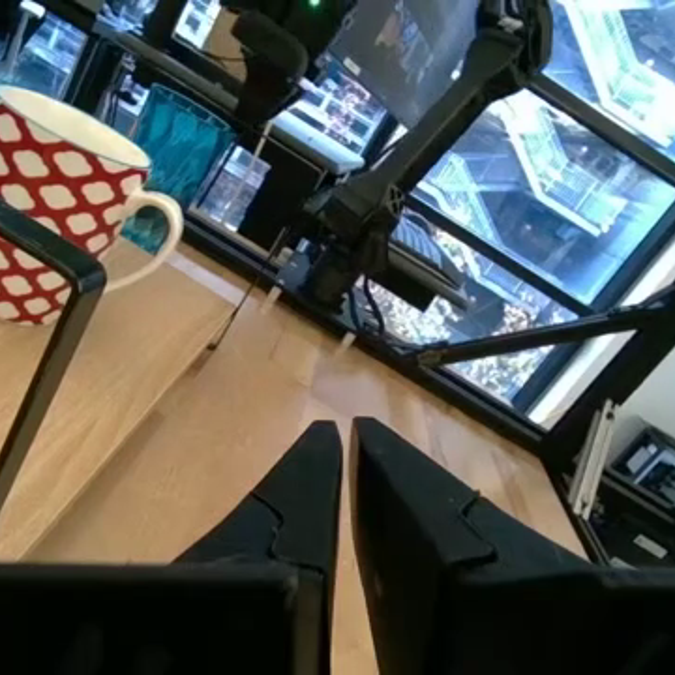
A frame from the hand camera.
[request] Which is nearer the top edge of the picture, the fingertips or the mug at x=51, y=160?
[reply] The mug at x=51, y=160 is closer to the top edge than the fingertips.
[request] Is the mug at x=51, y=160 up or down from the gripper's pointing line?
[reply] The gripper should go up.
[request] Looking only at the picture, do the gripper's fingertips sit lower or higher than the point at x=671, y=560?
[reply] In the picture, the gripper's fingertips appear higher than the point at x=671, y=560.
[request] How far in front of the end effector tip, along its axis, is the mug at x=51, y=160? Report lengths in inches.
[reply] 7.1 in forward.
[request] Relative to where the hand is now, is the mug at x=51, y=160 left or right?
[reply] I'm going with left.
